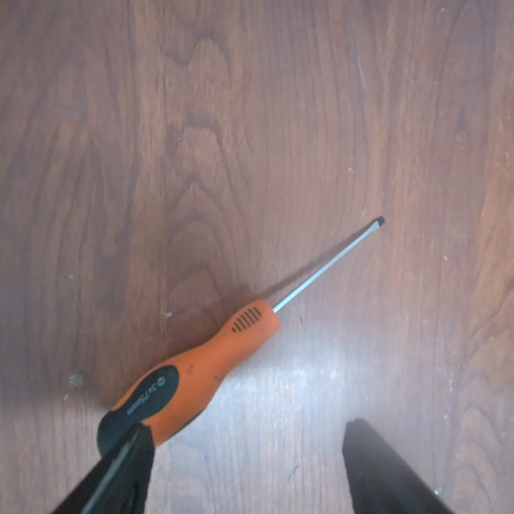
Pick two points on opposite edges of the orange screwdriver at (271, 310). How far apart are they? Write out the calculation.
True size ~ 15.7 cm
Edge pixels: (100, 453), (383, 218)
Size in pixels = sqrt((383 - 100)**2 + (453 - 218)**2) = 368 px
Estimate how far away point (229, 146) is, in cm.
12.9
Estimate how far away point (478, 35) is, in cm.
15.2
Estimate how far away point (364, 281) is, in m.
0.151
